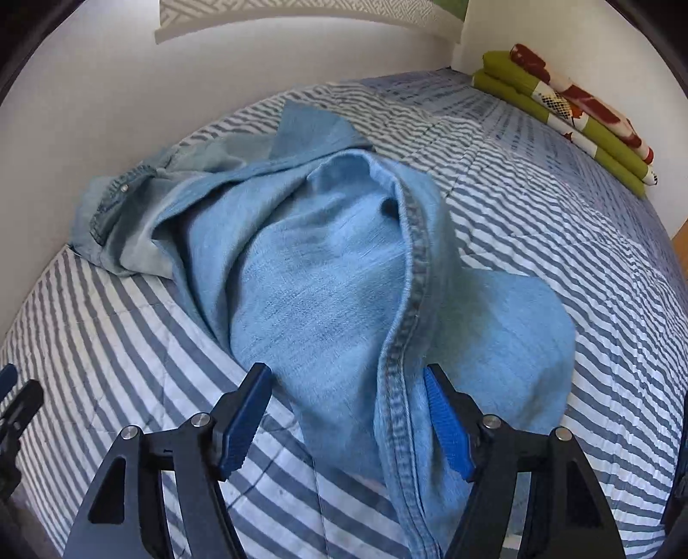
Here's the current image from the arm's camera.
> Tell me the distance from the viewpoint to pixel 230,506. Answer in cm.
I'd estimate 11.3cm.
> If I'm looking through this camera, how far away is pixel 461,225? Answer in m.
Somewhere near 0.234m.
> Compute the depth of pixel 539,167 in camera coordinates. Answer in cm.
33.7cm from the camera.
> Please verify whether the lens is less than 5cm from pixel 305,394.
no
